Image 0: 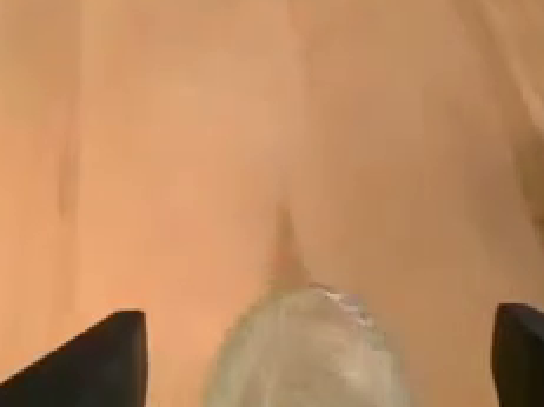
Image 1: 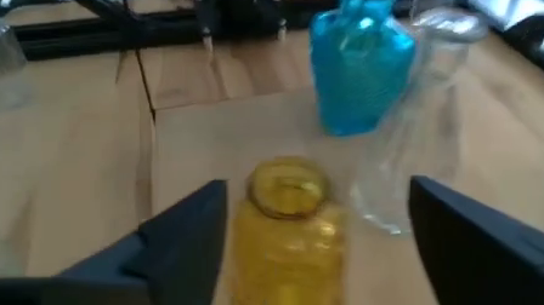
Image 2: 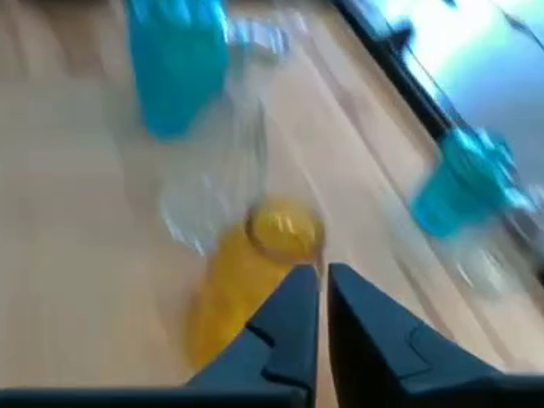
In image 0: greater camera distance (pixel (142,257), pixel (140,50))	Pixel (140,50).
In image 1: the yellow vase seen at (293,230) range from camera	0.163 m.
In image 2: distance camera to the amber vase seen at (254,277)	0.211 m.
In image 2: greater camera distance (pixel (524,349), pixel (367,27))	Pixel (367,27).
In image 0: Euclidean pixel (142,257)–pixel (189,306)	0.024 m.
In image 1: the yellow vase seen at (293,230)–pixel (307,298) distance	0.042 m.
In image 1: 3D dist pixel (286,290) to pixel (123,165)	0.265 m.
